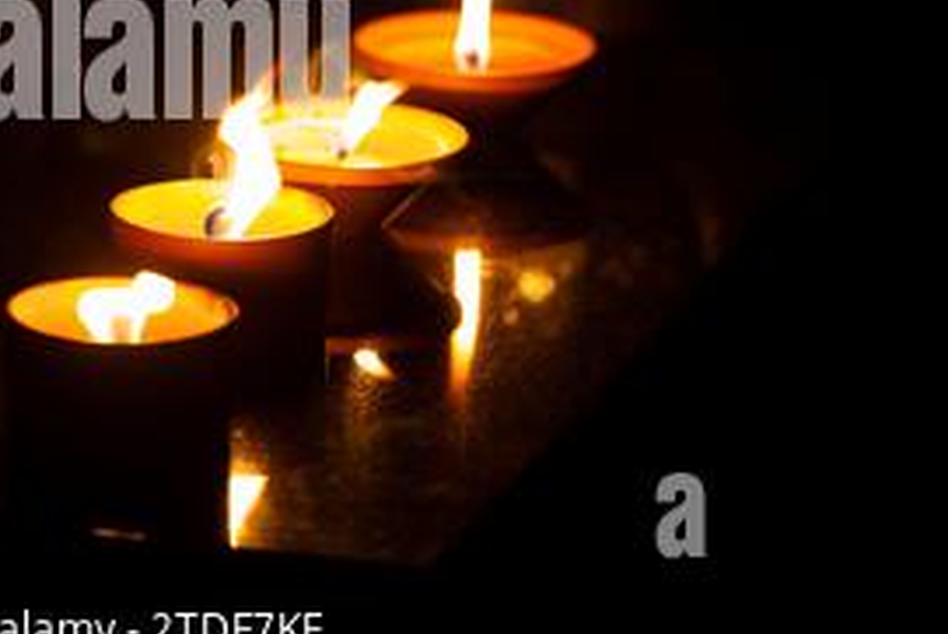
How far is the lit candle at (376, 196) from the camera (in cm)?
154.4
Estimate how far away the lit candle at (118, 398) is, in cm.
134.8
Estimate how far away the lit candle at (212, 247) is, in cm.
145.4
